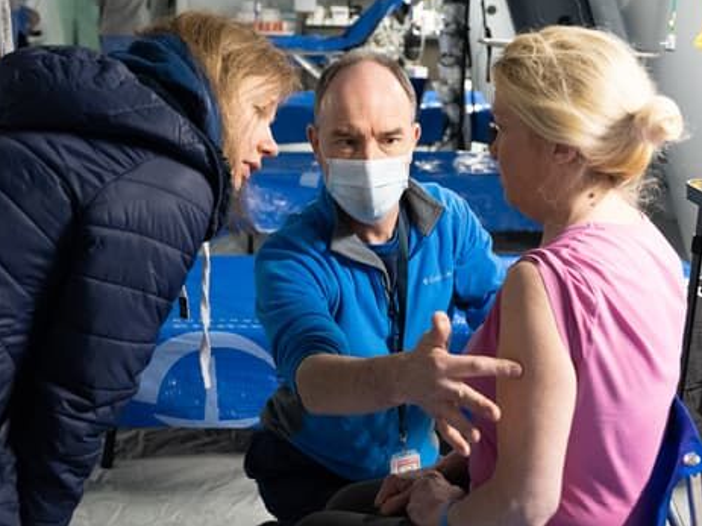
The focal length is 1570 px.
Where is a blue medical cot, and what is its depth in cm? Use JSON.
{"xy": [229, 358], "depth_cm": 372.1}
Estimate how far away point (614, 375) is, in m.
2.141
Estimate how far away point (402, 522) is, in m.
2.339
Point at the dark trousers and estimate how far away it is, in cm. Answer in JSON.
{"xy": [287, 485], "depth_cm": 277.2}
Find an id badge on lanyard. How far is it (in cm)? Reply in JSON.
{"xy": [401, 316], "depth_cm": 267.5}
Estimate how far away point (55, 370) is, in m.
2.142
